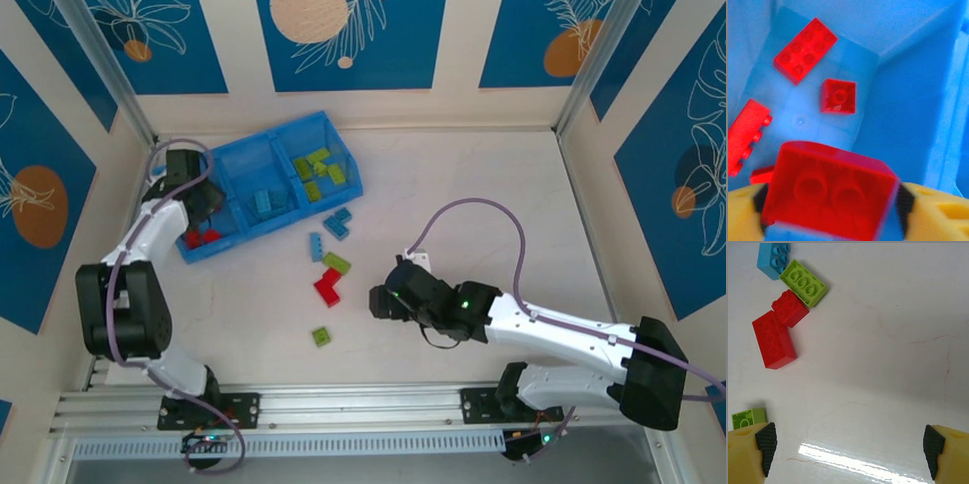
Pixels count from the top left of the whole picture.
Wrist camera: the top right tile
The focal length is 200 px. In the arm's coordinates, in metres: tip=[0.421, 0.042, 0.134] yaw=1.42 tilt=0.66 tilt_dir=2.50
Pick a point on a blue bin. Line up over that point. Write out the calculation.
Blue bin: at (910, 99)
Where the gripper would land: (832, 193)
Error right in the image ≈ 0.074 m
Error up in the image ≈ 0.057 m
Image right, in the arm's axes = (cos(yaw), sin(yaw)) = (cos(1.42), sin(1.42)) = (0.150, 0.989)
Image up, in the arm's axes = (-sin(yaw), cos(yaw)) = (-0.989, 0.150)
Move = error right * image right + error up * image up = 0.074 * (0.150, 0.989) + 0.057 * (-0.989, 0.150) = (-0.045, 0.082) m
New position = tip + move = (0.421, 0.042) + (-0.045, 0.082) = (0.376, 0.124) m
Distance to move = sqrt((-0.045)^2 + 0.082^2) = 0.094 m
Lined up to begin with (within 0.02 m)? 0.094 >= 0.02, so no
